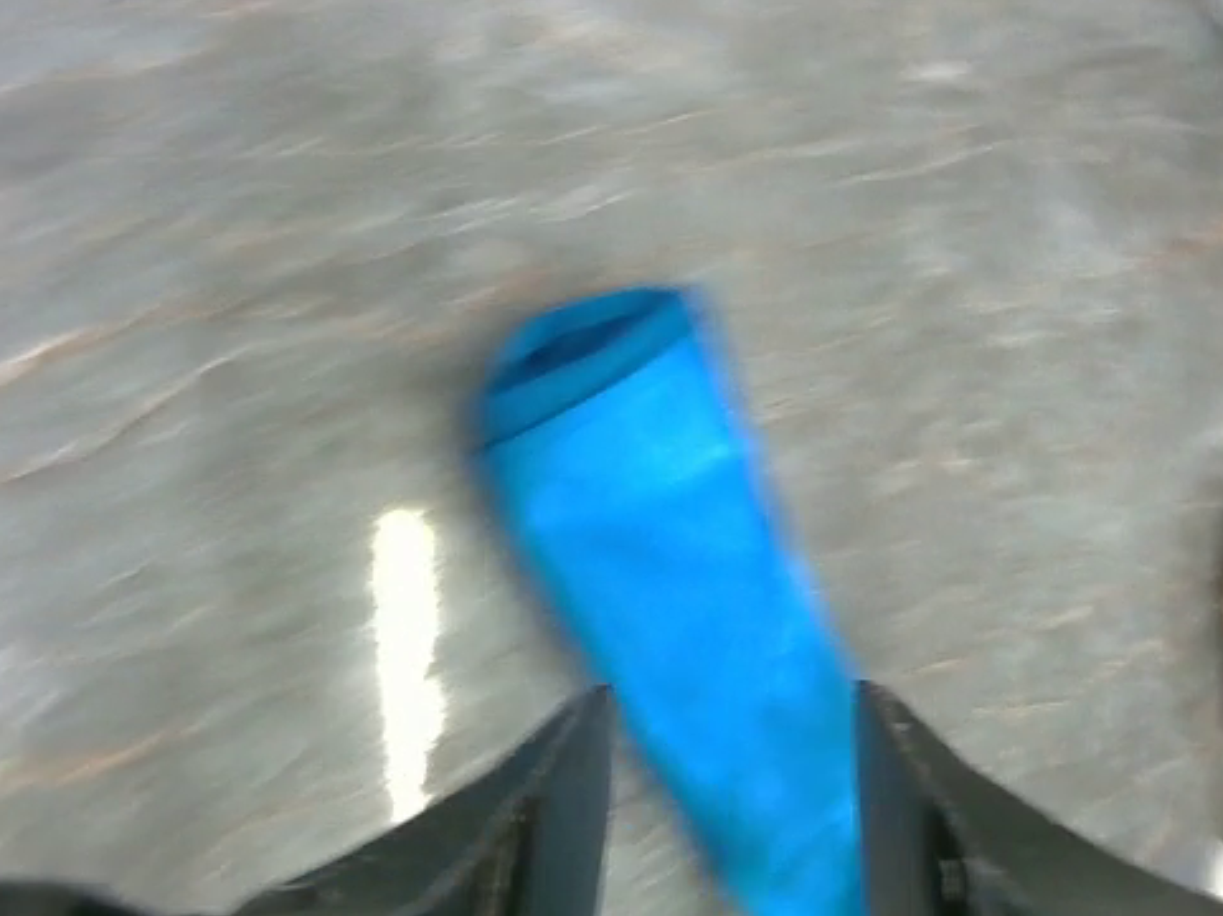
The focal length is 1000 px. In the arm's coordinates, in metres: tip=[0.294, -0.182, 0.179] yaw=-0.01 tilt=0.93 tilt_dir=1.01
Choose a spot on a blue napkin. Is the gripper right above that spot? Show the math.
Blue napkin: at (617, 455)
Going straight down, the gripper lands at: (407, 592)
Gap right in the image ≈ 0.054 m
Gap up in the image ≈ 0.039 m
Image right, in the arm's axes = (cos(yaw), sin(yaw)) = (cos(-0.01), sin(-0.01)) = (1.000, -0.010)
Image up, in the arm's axes = (-sin(yaw), cos(yaw)) = (0.010, 1.000)
Move = gap right × image right + gap up × image up = 0.054 × (1.000, -0.010) + 0.039 × (0.010, 1.000) = (0.054, 0.038) m
Goal = tip + move = (0.294, -0.182) + (0.054, 0.038) = (0.348, -0.144) m
Length of the move = √(0.054² + 0.038²) = 0.066 m
Lined up (within 0.02 m)? 0.066 ≥ 0.02, so no
